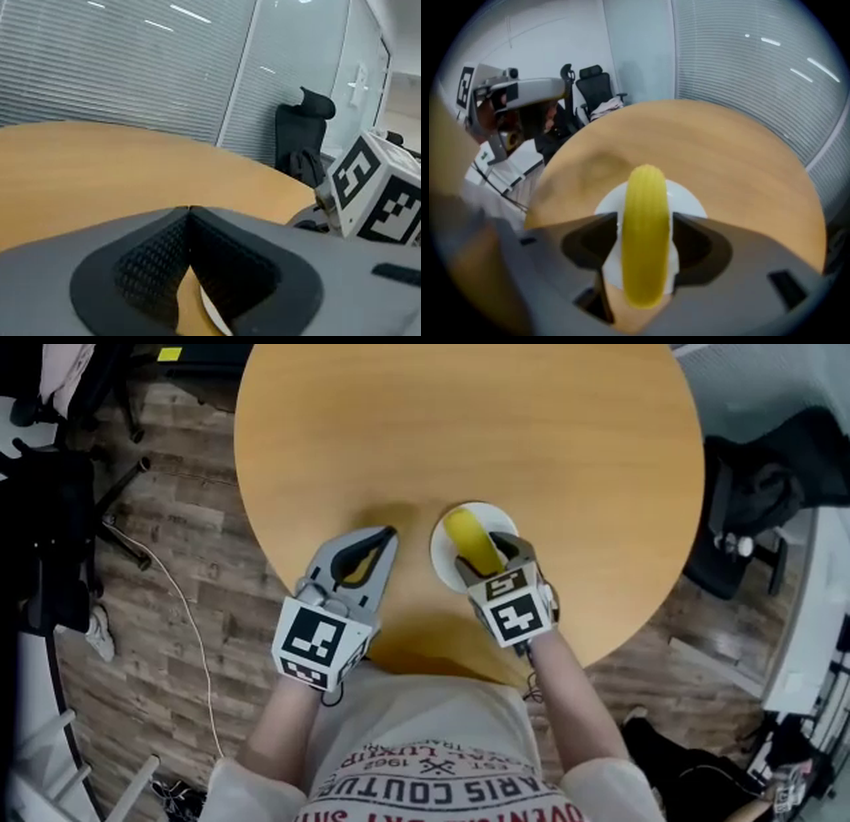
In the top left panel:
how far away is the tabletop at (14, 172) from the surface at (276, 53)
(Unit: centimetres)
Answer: 125.9
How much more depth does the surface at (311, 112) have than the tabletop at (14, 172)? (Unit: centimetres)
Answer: 91.5
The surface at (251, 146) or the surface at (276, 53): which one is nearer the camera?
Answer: surface at (276, 53)
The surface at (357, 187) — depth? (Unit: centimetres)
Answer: 15.8
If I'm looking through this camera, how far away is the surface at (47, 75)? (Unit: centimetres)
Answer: 54.8
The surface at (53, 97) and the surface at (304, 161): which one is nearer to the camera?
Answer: surface at (53, 97)
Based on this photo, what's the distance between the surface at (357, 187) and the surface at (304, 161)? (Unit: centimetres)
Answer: 112.7
